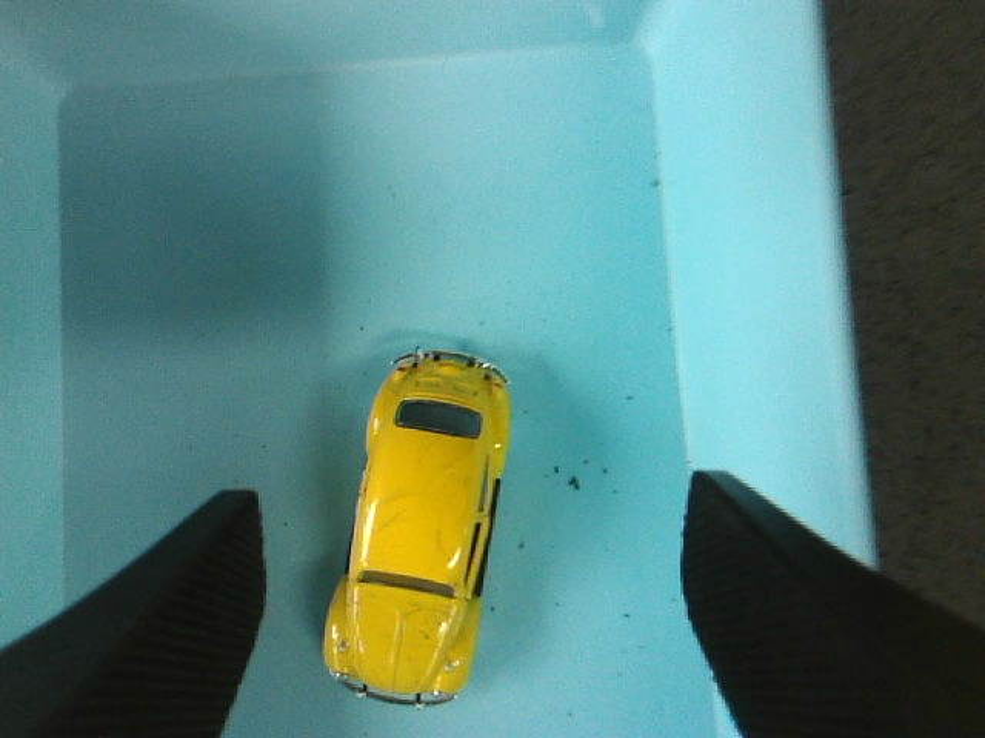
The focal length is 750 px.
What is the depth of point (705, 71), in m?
0.235
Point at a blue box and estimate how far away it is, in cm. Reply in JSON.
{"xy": [183, 231], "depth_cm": 27.3}
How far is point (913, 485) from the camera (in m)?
0.264
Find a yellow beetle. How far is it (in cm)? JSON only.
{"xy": [419, 532], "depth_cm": 22.2}
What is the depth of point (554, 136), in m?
0.276
